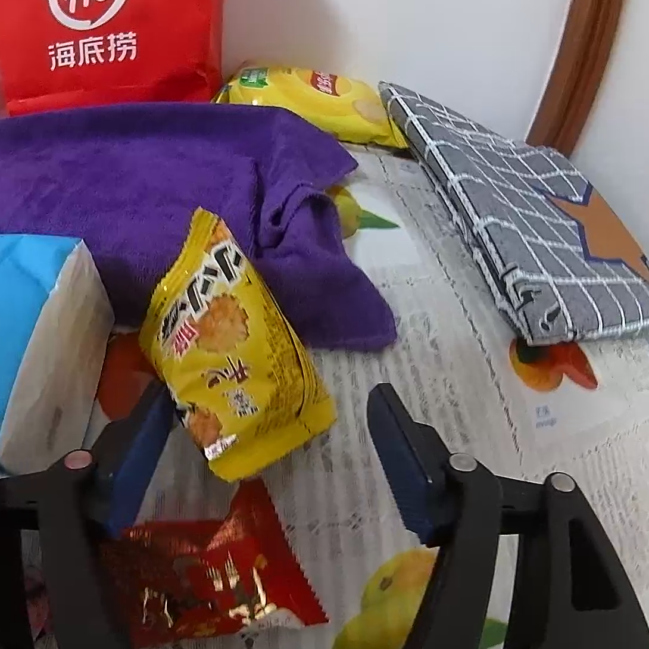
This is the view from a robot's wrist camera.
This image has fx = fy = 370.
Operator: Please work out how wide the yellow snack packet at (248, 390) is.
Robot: 0.041 m wide.
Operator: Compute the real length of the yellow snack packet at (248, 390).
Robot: I'd put the yellow snack packet at (248, 390) at 0.069 m.
